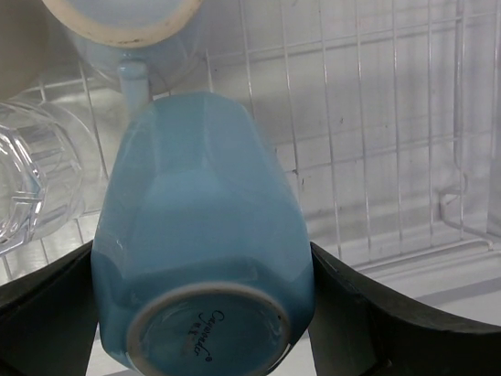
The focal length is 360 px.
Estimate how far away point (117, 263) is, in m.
0.10
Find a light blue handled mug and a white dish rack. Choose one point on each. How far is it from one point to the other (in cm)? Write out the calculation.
Light blue handled mug: at (203, 277), depth ≈ 9.2 cm
White dish rack: at (369, 83), depth ≈ 29.3 cm
Difference across the image ≈ 17.6 cm
Depth difference = 29.3 - 9.2 = 20.1 cm
Distance = √(difference across the image² + depth difference²) = √(17.6² + 20.1²) = 26.7 cm
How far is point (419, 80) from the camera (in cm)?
29.9
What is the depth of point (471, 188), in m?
0.33
